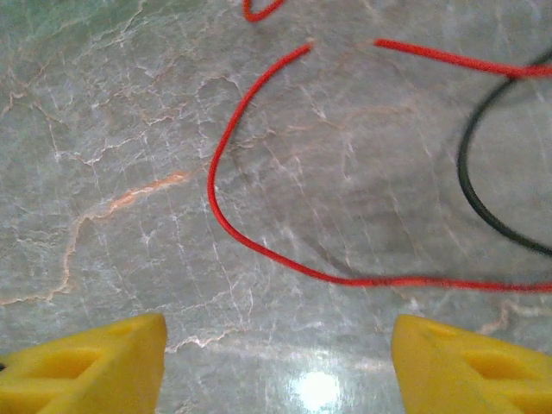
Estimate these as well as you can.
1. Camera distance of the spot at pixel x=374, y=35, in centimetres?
14.4
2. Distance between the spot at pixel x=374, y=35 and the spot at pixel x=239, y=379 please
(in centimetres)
17.2
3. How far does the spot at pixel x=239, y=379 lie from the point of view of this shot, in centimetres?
16.6
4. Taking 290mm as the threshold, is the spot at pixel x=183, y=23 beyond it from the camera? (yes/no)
No.
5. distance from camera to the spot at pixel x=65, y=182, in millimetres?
198
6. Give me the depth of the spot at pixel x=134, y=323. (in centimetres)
8.2
